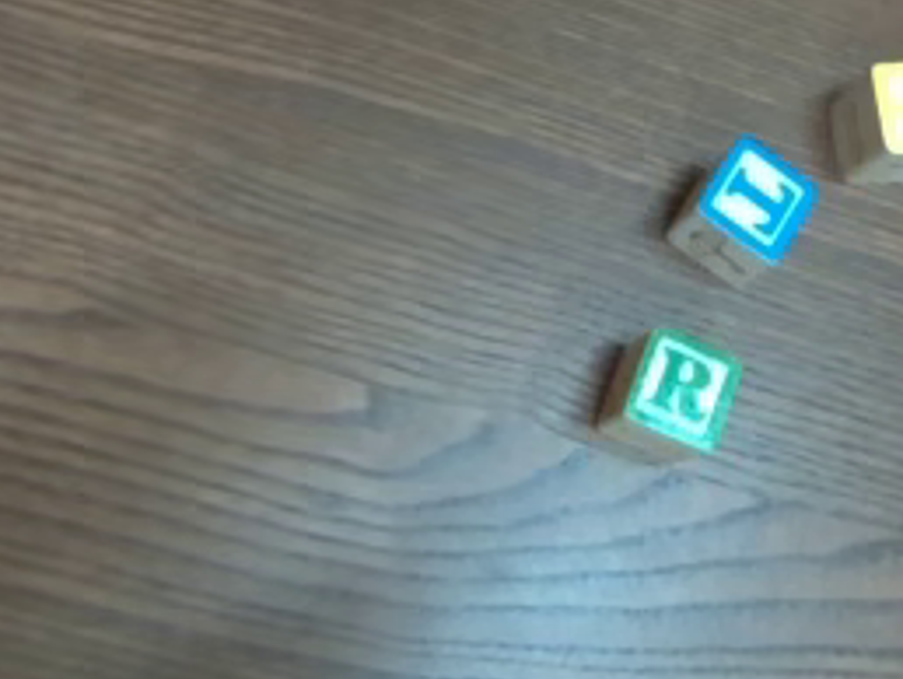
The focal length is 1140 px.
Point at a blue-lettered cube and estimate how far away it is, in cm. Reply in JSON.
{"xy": [736, 225], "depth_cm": 34.3}
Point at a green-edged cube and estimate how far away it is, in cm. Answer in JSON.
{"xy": [677, 379], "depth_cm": 33.4}
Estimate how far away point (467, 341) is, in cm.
35.4
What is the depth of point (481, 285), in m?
0.357
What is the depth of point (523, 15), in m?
0.371
